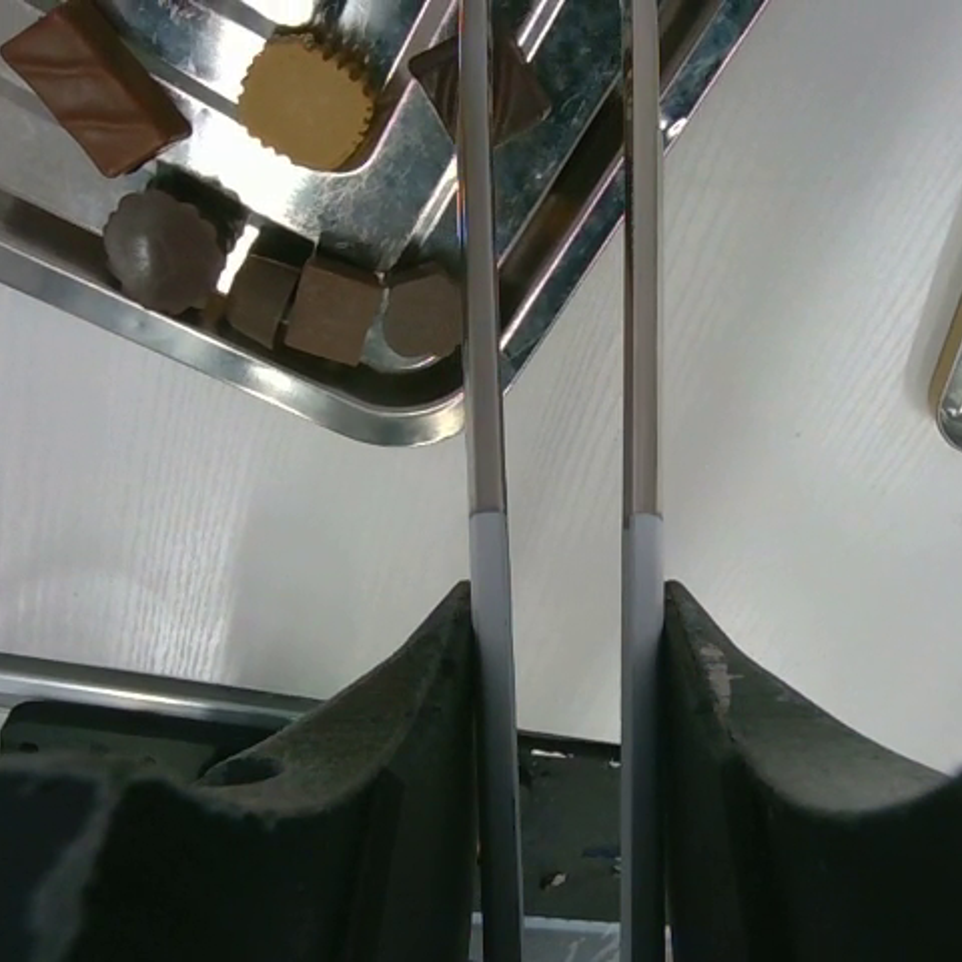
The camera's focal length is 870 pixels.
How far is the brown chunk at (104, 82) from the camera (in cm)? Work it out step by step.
Actual size ≈ 2.2 cm
Endpoints: (57, 121), (135, 58)
Size in the image = √((135 − 57)² + (121 − 58)²) = 100 px
Distance from the camera = focal length × actual size / size in the image = 870 × 2.2 / 100 = 19.1 cm
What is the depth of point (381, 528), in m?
0.29
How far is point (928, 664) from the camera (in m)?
0.37
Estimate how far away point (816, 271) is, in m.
0.26
